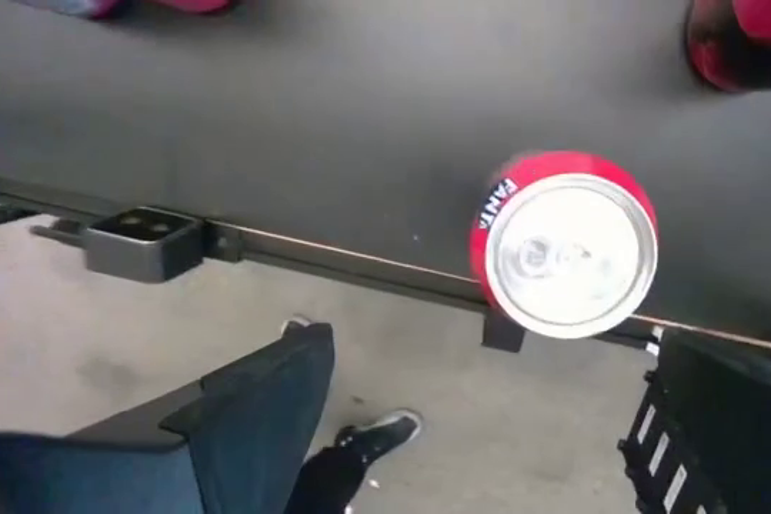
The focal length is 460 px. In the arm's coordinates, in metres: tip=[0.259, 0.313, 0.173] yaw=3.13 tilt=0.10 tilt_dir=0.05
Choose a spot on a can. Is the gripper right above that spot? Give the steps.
Can: at (564, 240)
Spot straight below the gripper: (502, 261)
Error right in the image: about 0.020 m
Error up in the image: about 0.008 m
Image right, in the arm's axes = (cos(yaw), sin(yaw)) = (cos(3.13), sin(3.13)) = (-1.000, 0.012)
Image up, in the arm's axes = (-sin(yaw), cos(yaw)) = (-0.012, -1.000)
Move = error right * image right + error up * image up = 0.020 * (-1.000, 0.012) + 0.008 * (-0.012, -1.000) = (-0.020, -0.008) m
New position = tip + move = (0.259, 0.313) + (-0.020, -0.008) = (0.239, 0.305) m
Distance to move = sqrt((-0.020)^2 + (-0.008)^2) = 0.022 m
Lined up (within 0.02 m)? 0.022 >= 0.02, so no
